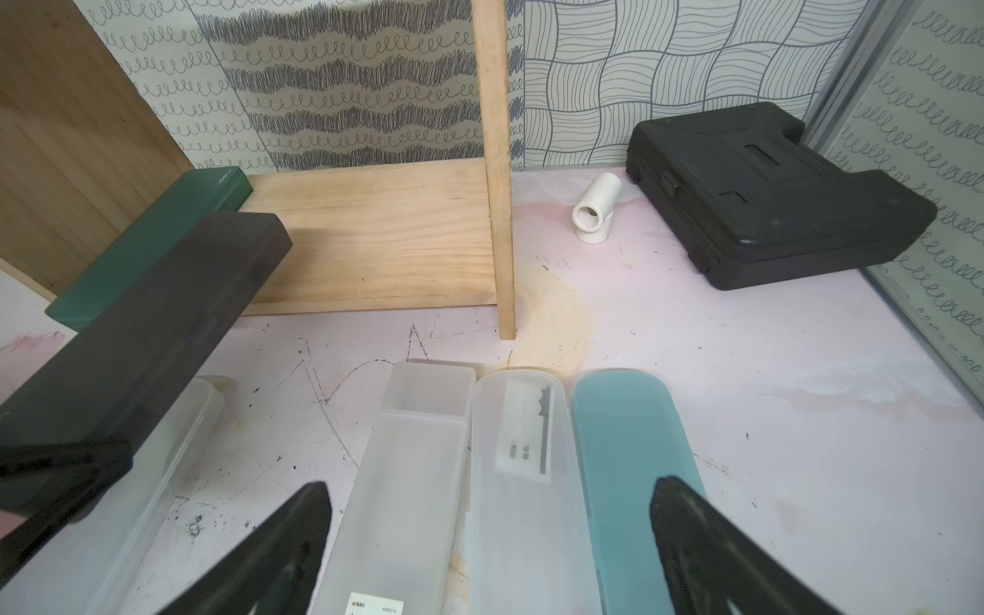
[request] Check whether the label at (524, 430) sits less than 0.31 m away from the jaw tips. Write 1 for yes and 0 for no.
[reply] 1
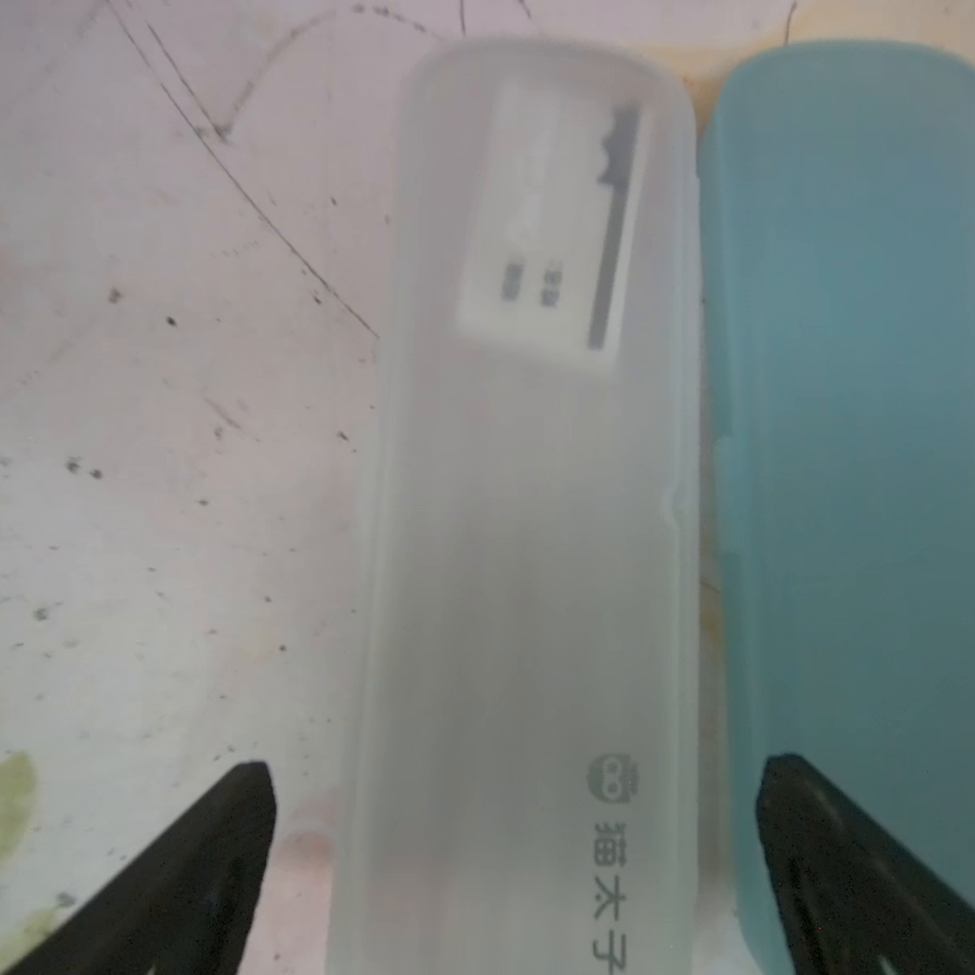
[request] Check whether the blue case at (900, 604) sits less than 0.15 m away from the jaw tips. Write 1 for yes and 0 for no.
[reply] 1
